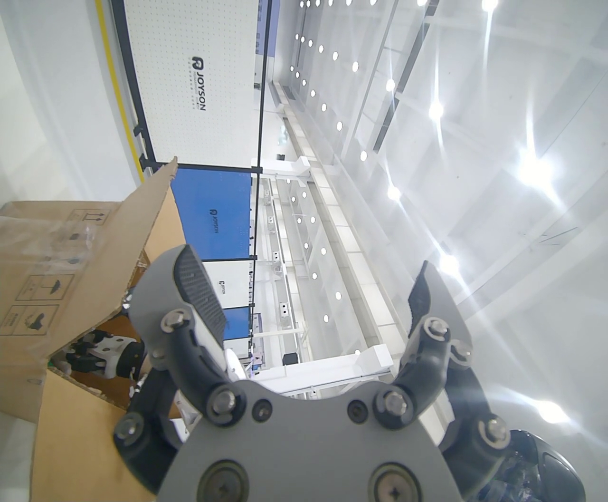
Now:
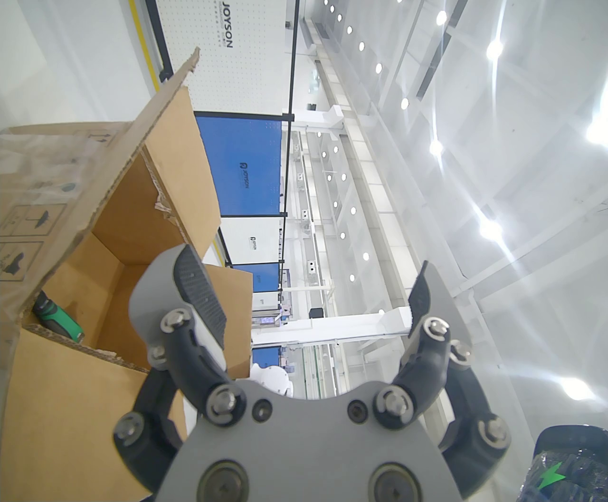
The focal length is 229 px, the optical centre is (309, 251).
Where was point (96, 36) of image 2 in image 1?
[75, 96]
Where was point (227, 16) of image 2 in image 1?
[201, 84]
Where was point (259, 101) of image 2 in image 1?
[230, 156]
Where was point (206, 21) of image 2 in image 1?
[182, 87]
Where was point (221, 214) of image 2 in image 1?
hidden
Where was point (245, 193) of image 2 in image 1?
[215, 238]
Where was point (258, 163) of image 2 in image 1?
[229, 209]
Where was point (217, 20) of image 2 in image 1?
[192, 87]
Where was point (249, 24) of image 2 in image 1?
[221, 92]
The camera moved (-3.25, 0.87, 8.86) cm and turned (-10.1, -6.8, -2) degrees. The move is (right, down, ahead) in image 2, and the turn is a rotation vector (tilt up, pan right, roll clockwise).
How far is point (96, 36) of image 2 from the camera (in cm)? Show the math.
In image 1: (75, 96)
Lens distortion: too large to triangulate
Depth ≈ 108.2 cm
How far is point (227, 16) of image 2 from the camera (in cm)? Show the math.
In image 1: (201, 84)
Lens distortion: too large to triangulate
Depth ≈ 155.4 cm
